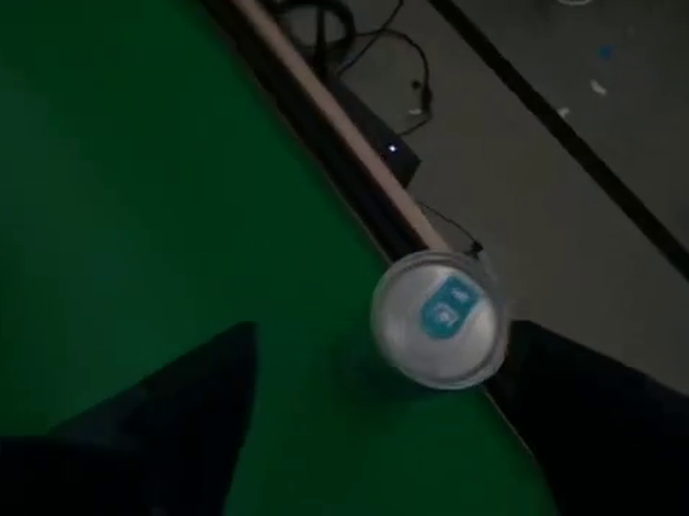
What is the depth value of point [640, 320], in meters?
1.290 meters
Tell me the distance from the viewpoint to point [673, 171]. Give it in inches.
58.5 inches
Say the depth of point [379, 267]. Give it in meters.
0.323 meters
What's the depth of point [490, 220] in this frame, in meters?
1.339 meters
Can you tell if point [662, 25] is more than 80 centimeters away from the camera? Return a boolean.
true
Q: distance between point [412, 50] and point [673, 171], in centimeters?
90.5 centimeters
